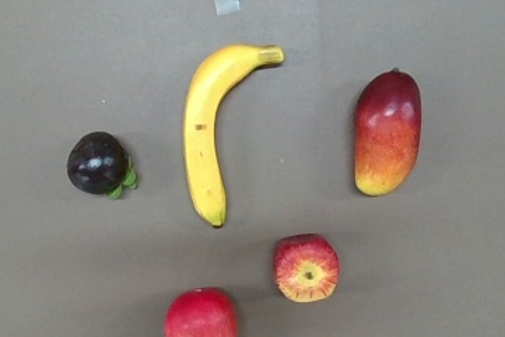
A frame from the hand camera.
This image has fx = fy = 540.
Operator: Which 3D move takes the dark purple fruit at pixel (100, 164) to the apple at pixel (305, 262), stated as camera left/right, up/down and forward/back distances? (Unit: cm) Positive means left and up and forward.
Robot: -19.7, -9.4, 0.2
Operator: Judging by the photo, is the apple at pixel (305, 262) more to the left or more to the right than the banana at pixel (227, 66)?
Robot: right
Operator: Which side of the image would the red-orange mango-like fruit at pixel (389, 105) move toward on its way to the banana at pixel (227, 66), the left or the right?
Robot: left
